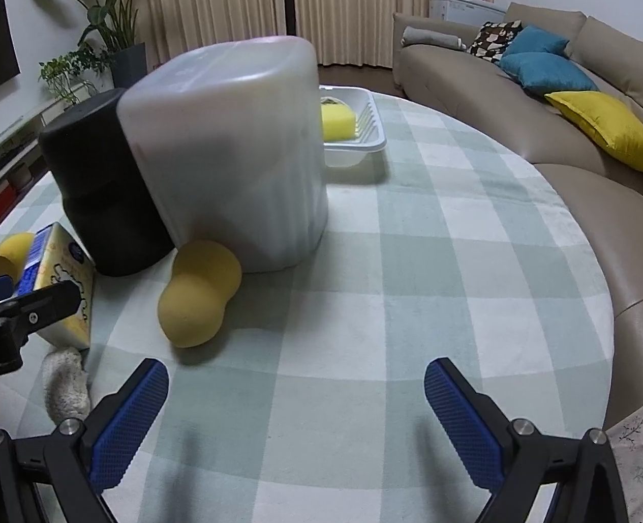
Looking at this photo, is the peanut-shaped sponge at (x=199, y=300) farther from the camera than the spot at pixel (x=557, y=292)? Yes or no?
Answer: no
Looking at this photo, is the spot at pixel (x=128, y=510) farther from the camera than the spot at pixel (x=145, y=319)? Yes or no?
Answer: no
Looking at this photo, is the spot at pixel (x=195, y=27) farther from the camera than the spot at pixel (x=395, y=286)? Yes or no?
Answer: yes
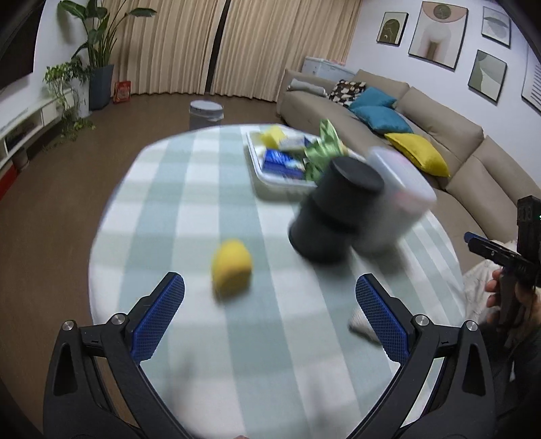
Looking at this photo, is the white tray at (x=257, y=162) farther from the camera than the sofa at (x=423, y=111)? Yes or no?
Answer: no
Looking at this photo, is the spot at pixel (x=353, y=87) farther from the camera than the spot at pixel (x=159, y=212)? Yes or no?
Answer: yes
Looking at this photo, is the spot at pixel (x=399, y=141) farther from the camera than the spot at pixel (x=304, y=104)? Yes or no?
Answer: no
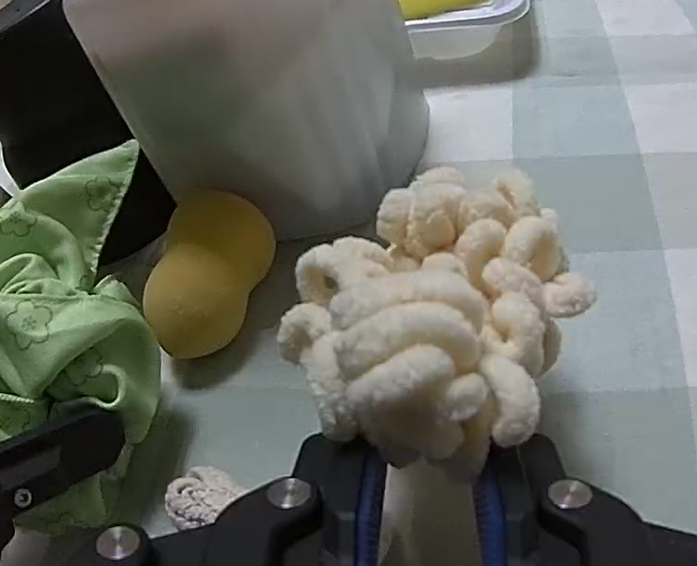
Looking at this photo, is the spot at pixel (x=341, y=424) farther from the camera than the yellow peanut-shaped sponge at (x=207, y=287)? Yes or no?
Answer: no
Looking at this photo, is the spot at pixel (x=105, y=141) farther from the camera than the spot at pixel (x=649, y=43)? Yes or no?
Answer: no
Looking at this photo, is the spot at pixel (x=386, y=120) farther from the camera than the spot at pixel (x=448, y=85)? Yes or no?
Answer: no
